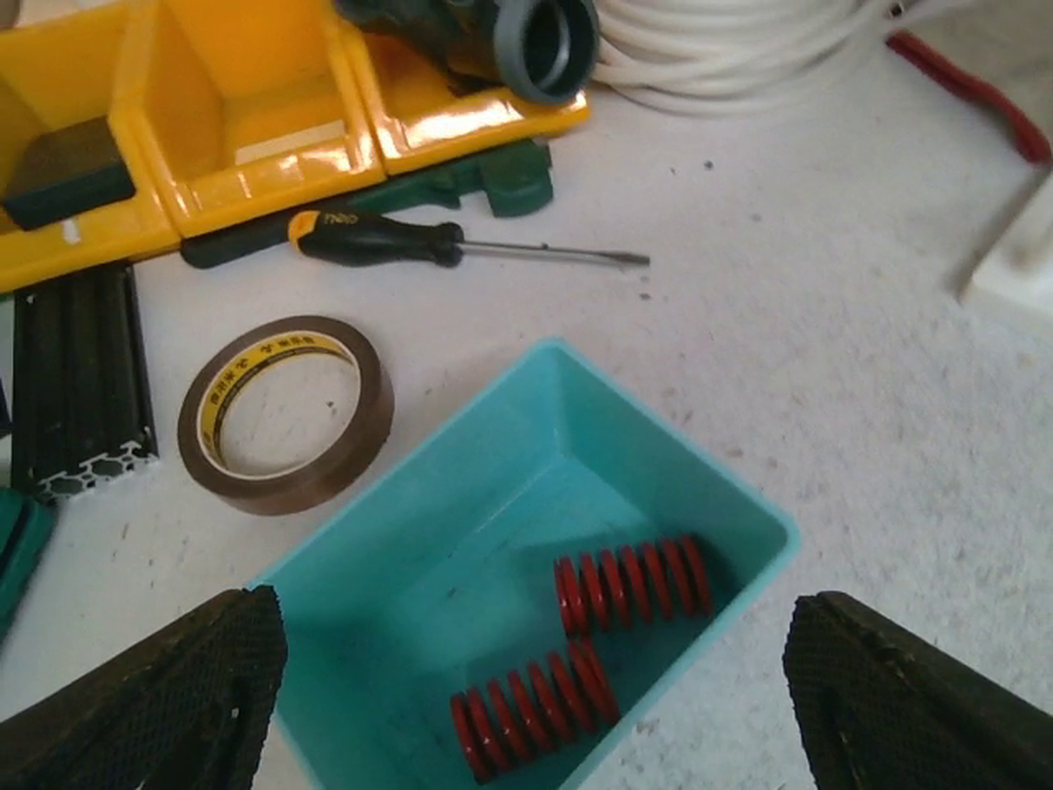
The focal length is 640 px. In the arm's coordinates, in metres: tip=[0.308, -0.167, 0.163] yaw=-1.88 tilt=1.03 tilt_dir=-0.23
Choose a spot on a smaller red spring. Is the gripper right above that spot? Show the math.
Smaller red spring: pixel (535, 724)
Going straight down, the gripper lands at: (600, 732)
Gap right in the image ≈ -0.021 m
Gap up in the image ≈ 0.002 m
Image right, in the arm's axes = (cos(yaw), sin(yaw)) = (cos(-1.88), sin(-1.88)) = (-0.304, -0.953)
Image up, in the arm's axes = (-sin(yaw), cos(yaw)) = (0.953, -0.304)
Move = gap right × image right + gap up × image up = -0.021 × (-0.304, -0.953) + 0.002 × (0.953, -0.304) = (0.008, 0.019) m
New position = tip + move = (0.308, -0.167) + (0.008, 0.019) = (0.316, -0.148) m
Length of the move = √(0.008² + 0.019²) = 0.021 m
Lined up (within 0.02 m)? 0.021 ≥ 0.02, so no
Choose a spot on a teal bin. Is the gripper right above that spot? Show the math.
Teal bin: pixel (422, 596)
Going straight down, the gripper lands at: (600, 732)
Gap right in the image ≈ -0.070 m
Gap up in the image ≈ 0.051 m
Image right, in the arm's axes = (cos(yaw), sin(yaw)) = (cos(-1.88), sin(-1.88)) = (-0.304, -0.953)
Image up, in the arm's axes = (-sin(yaw), cos(yaw)) = (0.953, -0.304)
Move = gap right × image right + gap up × image up = -0.070 × (-0.304, -0.953) + 0.051 × (0.953, -0.304) = (0.070, 0.051) m
New position = tip + move = (0.308, -0.167) + (0.070, 0.051) = (0.378, -0.116) m
Length of the move = √(0.070² + 0.051²) = 0.087 m
Lined up (within 0.02 m)? 0.087 ≥ 0.02, so no
